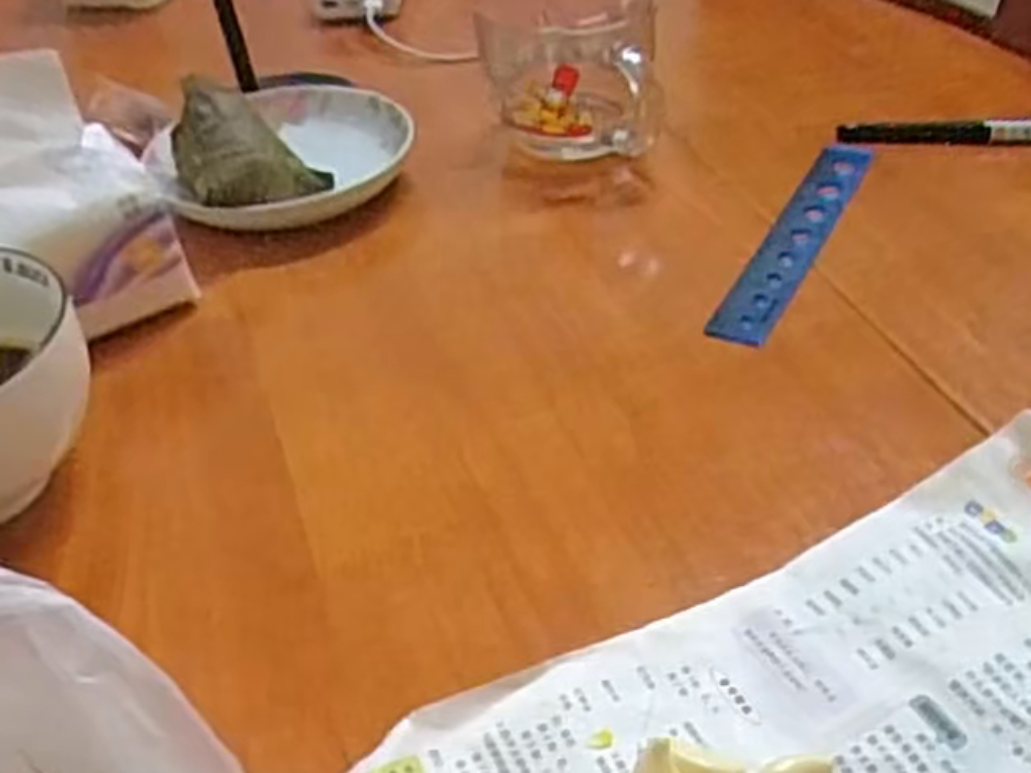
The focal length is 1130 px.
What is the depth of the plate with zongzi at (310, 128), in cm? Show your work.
Endpoints: (169, 202), (409, 112)
True size ≈ 15.4 cm
Size in the image = √((409 − 169)² + (202 − 112)²) = 256 px
Distance = focal length × true size / size in the image = 1130 × 15.4 / 256 = 68.0 cm
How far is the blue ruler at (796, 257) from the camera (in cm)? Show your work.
Endpoints: (859, 146), (729, 341)
True size ≈ 13.1 cm
Size in the image = √((859 − 729)² + (341 − 146)²) = 234 px
Distance = focal length × true size / size in the image = 1130 × 13.1 / 234 = 63.3 cm
